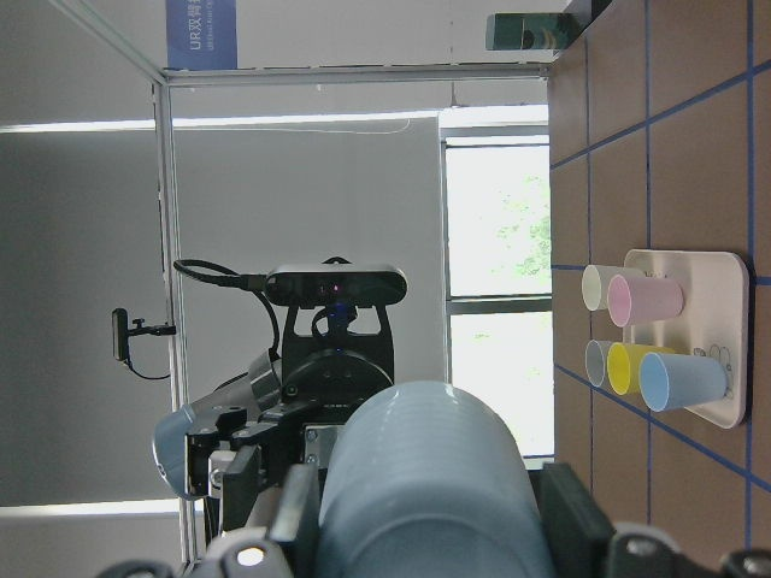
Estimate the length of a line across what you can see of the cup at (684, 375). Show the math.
True span ~ 6.3 cm
Opposite edges: (684, 355), (684, 406)
Span in pixels = 406 - 355 = 51 px
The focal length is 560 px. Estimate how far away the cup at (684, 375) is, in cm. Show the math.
Distance = focal length * true span / span in pixels = 560 * 6.3 / 51 = 69.2 cm
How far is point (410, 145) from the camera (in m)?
2.34
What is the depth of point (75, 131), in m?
2.34
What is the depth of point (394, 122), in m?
2.32
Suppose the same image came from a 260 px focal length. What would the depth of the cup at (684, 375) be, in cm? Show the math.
Distance = focal length * true span / span in pixels = 260 * 6.3 / 51 = 32.1 cm
